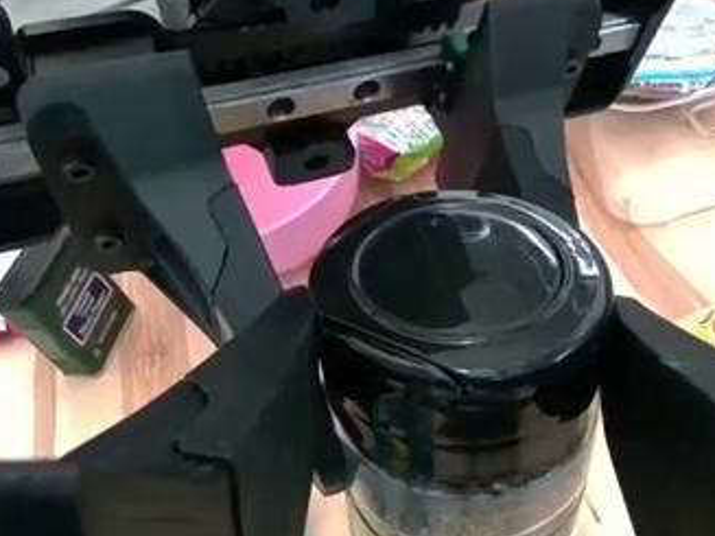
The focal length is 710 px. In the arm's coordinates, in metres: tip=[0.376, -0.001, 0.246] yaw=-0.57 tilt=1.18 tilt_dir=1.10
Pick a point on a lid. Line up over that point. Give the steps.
Lid: at (462, 294)
Going straight down, the gripper lands at: (465, 326)
Error right in the image: about 0.002 m
Error up in the image: about -0.003 m
Image right, in the arm's axes = (cos(yaw), sin(yaw)) = (cos(-0.57), sin(-0.57)) = (0.842, -0.540)
Image up, in the arm's axes = (-sin(yaw), cos(yaw)) = (0.540, 0.842)
Move = error right * image right + error up * image up = 0.002 * (0.842, -0.540) + (-0.003) * (0.540, 0.842) = (0.000, -0.004) m
Target = tip + move = (0.376, -0.001) + (0.000, -0.004) = (0.376, -0.005) m
Distance to move = sqrt(0.000^2 + (-0.004)^2) = 0.004 m
Lined up to begin with (within 0.02 m)? 0.004 < 0.02, so yes
